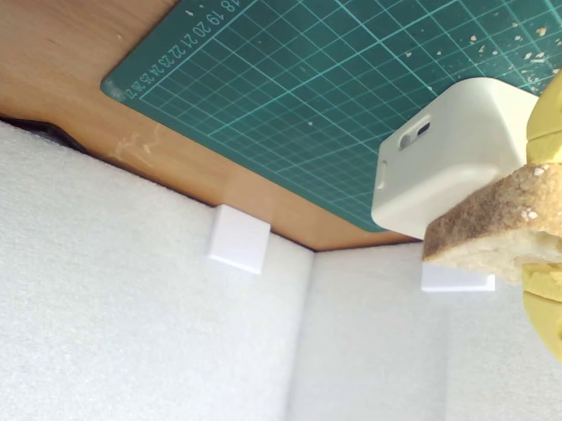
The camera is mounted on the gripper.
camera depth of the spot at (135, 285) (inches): 17.5
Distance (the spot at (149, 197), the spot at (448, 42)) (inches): 13.5
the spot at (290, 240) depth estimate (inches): 23.3
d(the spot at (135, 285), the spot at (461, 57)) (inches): 14.1
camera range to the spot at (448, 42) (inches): 8.7
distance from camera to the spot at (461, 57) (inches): 9.0
